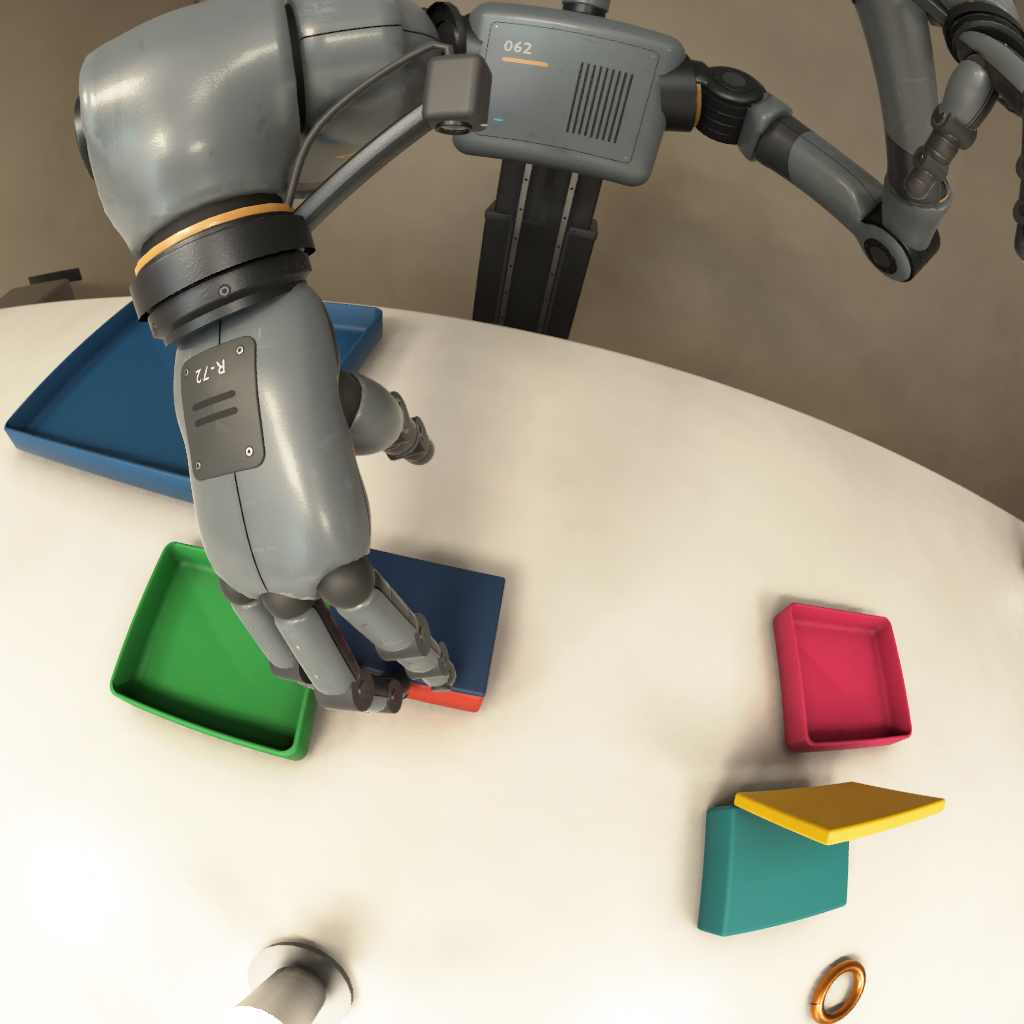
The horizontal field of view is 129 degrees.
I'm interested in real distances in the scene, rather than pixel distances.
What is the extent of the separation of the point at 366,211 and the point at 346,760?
6.658 feet

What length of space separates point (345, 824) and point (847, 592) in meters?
0.433

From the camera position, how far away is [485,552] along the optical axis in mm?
307

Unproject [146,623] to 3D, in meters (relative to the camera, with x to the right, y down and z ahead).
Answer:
(-0.231, 0.071, 0.216)

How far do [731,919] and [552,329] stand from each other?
95.5 cm

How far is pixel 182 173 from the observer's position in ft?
0.248

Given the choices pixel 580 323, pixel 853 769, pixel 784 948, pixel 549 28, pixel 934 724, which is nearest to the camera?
pixel 784 948

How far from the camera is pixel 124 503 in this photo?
27.6 centimetres

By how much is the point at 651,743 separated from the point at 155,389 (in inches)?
20.88

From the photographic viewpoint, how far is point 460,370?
429 millimetres

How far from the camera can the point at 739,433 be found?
0.446 meters

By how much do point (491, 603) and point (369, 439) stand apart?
0.125 m

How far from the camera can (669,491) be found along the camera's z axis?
1.219ft

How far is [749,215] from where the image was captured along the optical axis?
4.438 ft

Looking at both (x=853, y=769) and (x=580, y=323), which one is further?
(x=580, y=323)

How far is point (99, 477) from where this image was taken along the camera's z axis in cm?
28.4

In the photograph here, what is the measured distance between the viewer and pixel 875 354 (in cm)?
164.4

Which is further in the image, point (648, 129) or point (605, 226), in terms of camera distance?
point (605, 226)

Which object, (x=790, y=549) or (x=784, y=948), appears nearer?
(x=784, y=948)

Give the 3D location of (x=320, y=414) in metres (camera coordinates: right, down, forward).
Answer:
(-0.055, -0.028, 0.121)

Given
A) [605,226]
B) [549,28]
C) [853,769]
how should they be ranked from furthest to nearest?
[605,226] → [549,28] → [853,769]

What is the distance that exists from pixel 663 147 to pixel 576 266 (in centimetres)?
107.1

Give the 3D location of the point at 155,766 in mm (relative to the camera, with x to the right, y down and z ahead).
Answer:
(-208, 148, 177)
